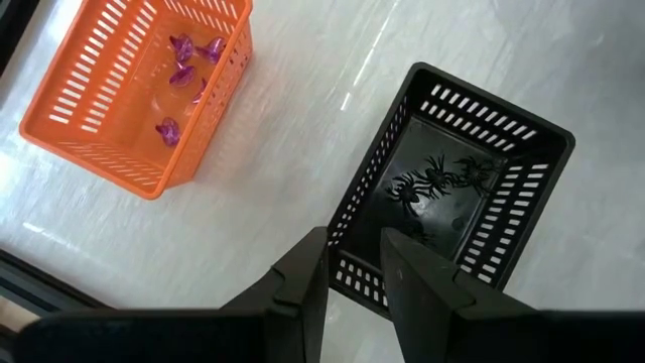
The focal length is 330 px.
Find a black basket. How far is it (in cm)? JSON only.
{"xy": [450, 126], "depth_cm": 25.1}
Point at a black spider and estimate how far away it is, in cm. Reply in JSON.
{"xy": [476, 170], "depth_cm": 25.4}
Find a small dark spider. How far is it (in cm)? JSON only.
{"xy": [406, 192], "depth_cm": 25.6}
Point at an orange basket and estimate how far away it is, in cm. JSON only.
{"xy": [106, 96], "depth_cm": 26.5}
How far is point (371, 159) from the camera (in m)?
0.21
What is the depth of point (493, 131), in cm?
23.3
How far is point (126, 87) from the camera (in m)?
0.27
